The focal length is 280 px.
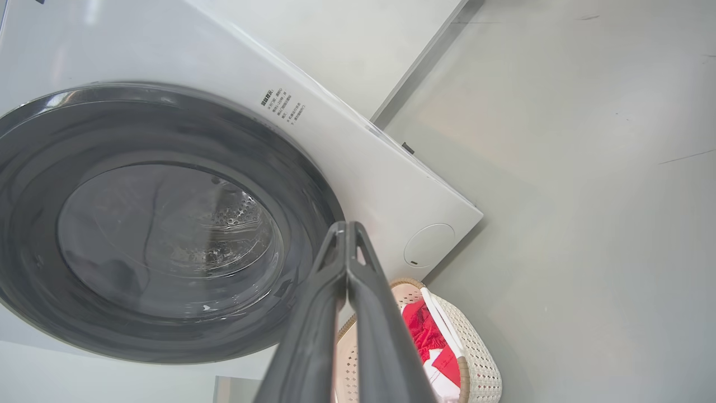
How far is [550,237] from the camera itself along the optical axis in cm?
45.6

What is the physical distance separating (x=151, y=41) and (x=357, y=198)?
0.307 metres

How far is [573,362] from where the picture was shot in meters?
0.360

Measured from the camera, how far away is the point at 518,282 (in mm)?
467

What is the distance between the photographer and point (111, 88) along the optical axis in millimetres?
269

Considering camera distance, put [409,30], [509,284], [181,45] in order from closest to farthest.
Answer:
[181,45] < [509,284] < [409,30]

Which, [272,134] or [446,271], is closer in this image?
[272,134]

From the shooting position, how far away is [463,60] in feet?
2.861

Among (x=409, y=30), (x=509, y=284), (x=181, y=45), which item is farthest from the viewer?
(x=409, y=30)

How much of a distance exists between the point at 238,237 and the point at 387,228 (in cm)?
25.2

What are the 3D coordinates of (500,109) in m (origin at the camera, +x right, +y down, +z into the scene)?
(0.346, -0.279, 0.666)

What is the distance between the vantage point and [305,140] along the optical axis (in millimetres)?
371

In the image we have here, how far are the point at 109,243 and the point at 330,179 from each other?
337 mm

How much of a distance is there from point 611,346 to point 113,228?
0.687 meters

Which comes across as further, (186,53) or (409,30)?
(409,30)

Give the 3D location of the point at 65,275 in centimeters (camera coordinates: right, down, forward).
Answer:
(-41.7, 7.4, 37.5)

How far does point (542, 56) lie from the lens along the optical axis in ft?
2.072

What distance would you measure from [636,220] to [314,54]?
84.1 centimetres

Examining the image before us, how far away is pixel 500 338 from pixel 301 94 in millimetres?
477

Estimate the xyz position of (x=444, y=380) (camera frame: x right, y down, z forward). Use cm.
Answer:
(12.8, 23.1, 40.4)

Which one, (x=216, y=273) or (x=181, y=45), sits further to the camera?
(x=216, y=273)

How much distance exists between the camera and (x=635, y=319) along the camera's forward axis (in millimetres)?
329

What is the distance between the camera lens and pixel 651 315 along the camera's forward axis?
318 mm
